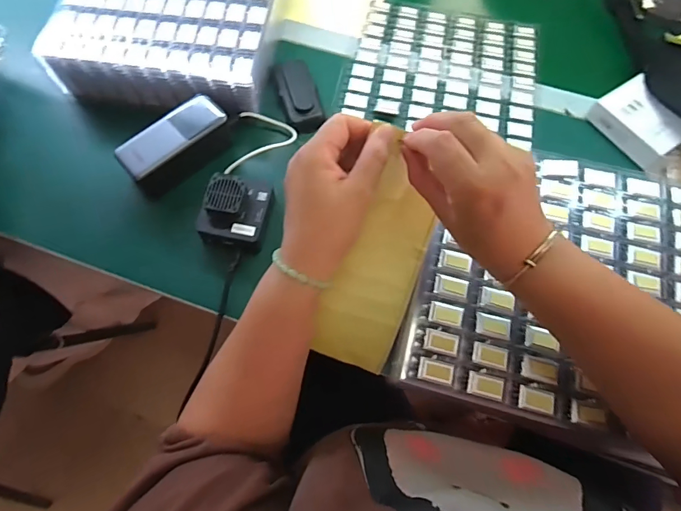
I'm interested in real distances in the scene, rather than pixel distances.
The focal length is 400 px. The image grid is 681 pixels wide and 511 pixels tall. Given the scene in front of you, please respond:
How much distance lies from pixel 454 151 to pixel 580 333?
0.160 m

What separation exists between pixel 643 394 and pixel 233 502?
0.284 metres

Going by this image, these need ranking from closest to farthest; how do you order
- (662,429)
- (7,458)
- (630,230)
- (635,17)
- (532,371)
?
(662,429) → (532,371) → (630,230) → (635,17) → (7,458)

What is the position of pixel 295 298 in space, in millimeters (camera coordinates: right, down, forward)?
(-34, 32, 296)

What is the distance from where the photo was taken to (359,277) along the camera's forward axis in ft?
1.281

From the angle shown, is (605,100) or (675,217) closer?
(675,217)

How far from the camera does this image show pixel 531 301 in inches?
12.24

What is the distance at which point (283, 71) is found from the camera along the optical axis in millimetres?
521

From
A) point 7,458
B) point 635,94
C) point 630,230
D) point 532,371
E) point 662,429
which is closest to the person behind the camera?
point 662,429

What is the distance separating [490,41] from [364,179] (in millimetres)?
434

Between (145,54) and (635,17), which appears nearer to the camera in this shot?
(145,54)

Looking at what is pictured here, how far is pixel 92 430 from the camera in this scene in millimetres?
1048

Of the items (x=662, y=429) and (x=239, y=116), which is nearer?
(x=662, y=429)

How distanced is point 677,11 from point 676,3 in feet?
0.101

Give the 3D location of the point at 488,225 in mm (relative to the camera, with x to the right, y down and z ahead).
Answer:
(99, -20, 279)

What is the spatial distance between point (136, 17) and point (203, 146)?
181 mm

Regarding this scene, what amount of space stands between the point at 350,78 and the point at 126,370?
40.14 inches

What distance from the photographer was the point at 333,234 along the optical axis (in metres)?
0.299

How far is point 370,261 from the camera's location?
1.269 feet

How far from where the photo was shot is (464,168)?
0.883 ft

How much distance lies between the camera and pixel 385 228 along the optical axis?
384 millimetres

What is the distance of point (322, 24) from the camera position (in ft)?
1.895

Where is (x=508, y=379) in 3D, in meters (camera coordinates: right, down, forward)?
(0.143, 0.107, 0.358)
